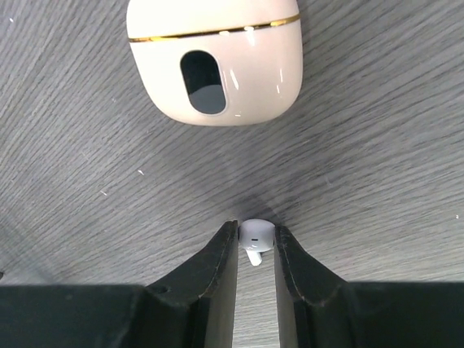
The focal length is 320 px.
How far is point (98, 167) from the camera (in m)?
0.164
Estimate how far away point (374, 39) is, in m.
0.093
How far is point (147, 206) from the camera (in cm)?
17.0
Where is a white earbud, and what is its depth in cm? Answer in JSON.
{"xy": [256, 231], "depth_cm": 14.5}
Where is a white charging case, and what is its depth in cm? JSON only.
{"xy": [220, 63], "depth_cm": 8.7}
